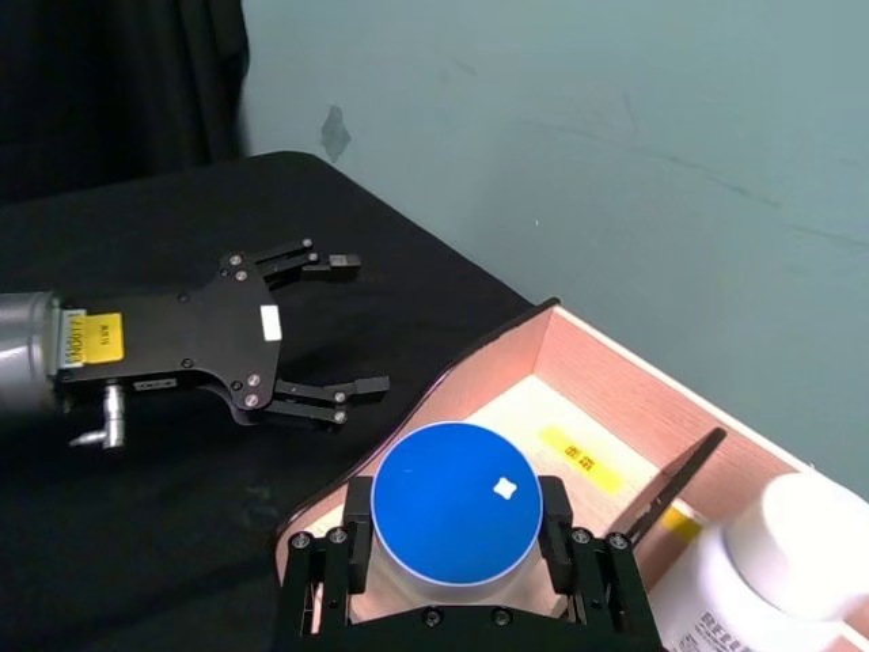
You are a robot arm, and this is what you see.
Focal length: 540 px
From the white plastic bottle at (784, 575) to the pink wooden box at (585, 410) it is 16.9 cm.
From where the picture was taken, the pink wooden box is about 31.7 cm away.
